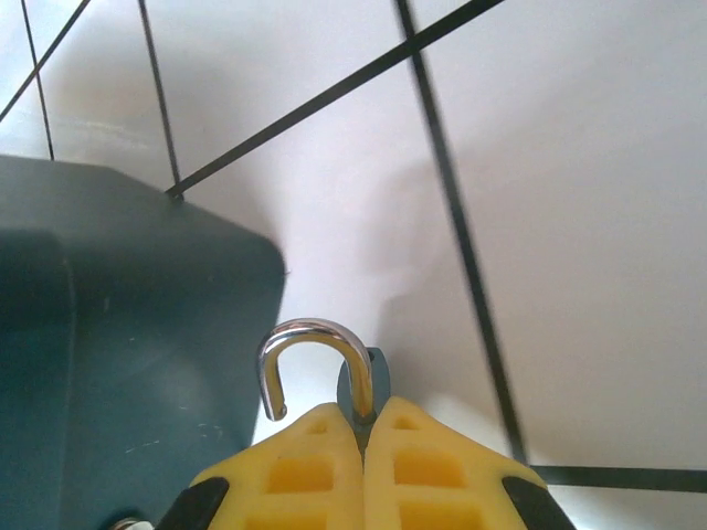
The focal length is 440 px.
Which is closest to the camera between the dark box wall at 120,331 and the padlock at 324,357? The dark box wall.
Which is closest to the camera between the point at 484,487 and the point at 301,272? The point at 484,487.
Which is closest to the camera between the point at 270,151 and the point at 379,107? The point at 379,107.
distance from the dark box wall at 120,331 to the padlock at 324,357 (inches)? ~2.1 inches.
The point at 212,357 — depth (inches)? ~4.6 inches.
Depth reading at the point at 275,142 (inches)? ~5.1 inches.
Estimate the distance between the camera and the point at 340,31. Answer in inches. ~4.5 inches.
